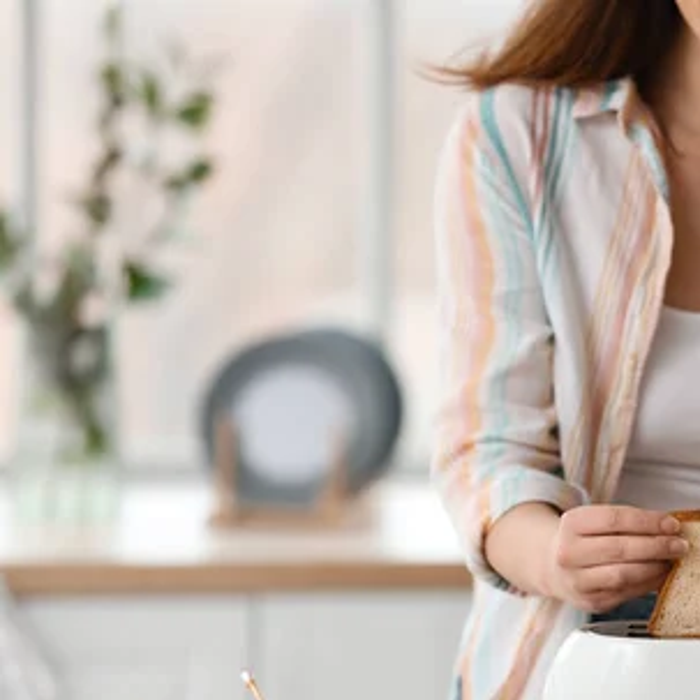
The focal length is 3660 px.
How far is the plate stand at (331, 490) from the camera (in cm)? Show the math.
Endpoints: (210, 514), (363, 514)
True span ≈ 21.6 cm
Apparent span = 363 − 210 = 153 px
Depth = focal length × true span ÷ apparent span = 3660 × 21.6 ÷ 153 = 516.7 cm
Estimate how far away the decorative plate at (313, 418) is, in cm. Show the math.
Endpoints: (199, 417), (402, 417)
True span ≈ 29.3 cm
Apparent span = 402 − 199 = 203 px
Depth = focal length × true span ÷ apparent span = 3660 × 29.3 ÷ 203 = 528.3 cm
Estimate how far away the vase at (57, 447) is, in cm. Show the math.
Endpoints: (35, 354), (18, 521)
True span ≈ 23.4 cm
Apparent span = √((35 − 18)² + (521 − 354)²) = 168 px
Depth = focal length × true span ÷ apparent span = 3660 × 23.4 ÷ 168 = 509.8 cm
